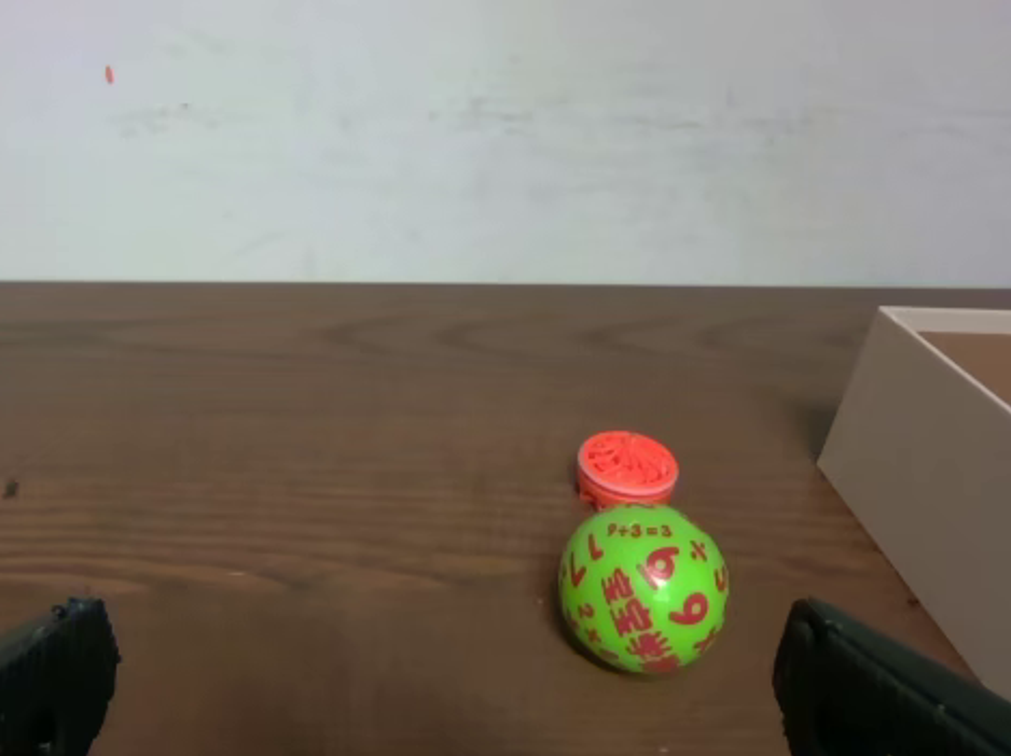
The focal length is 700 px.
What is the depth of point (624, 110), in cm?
54.9
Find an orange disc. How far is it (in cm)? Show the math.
Location: (628, 464)
Edges: (578, 469), (677, 469)
Span in the image = 677 − 578 = 99 px
True span ≈ 5.2 cm
Distance = focal length × true span ÷ span in the image = 700 × 5.2 ÷ 99 = 36.8 cm
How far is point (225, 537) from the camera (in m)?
0.349
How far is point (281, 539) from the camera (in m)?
0.349
